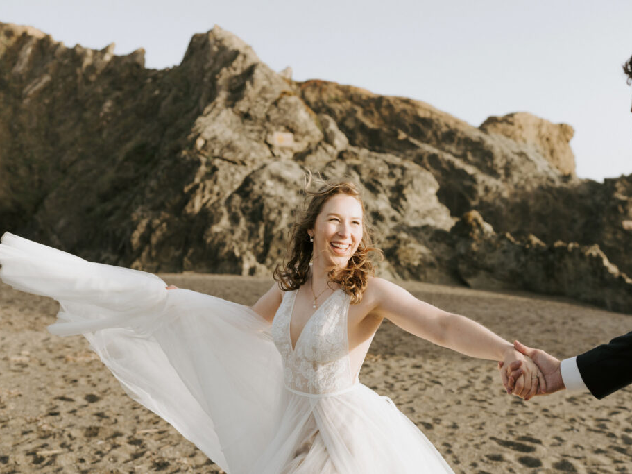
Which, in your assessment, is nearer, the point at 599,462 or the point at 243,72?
the point at 599,462

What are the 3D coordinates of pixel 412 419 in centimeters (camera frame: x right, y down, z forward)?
(90, 169, 509)

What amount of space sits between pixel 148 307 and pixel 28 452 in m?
2.18

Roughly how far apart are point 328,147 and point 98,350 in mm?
18961

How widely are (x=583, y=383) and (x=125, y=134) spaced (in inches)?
1072

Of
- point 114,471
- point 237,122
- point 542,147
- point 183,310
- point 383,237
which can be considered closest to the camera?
point 183,310

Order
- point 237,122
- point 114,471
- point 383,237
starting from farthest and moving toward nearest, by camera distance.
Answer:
point 237,122 > point 383,237 > point 114,471

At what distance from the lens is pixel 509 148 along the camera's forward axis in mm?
23551

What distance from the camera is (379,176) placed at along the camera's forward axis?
20.7 meters

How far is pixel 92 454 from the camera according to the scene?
13.8 ft

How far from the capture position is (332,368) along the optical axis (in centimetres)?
234

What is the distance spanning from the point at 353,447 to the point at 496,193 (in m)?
21.3

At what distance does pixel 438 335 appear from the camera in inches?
86.4

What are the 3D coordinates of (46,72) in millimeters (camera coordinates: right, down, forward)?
(-14704, -8966, 30404)

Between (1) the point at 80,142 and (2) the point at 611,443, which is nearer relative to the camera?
(2) the point at 611,443

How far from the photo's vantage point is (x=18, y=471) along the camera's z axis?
3.84 metres

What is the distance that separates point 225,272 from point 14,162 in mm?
17862

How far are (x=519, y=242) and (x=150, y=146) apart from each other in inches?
643

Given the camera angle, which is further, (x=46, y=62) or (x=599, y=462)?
(x=46, y=62)

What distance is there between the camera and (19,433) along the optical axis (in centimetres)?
455

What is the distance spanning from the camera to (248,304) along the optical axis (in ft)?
36.6

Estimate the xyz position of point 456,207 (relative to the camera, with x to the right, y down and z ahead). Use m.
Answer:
(5.78, -1.20, 22.46)

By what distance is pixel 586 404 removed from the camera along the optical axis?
569 centimetres
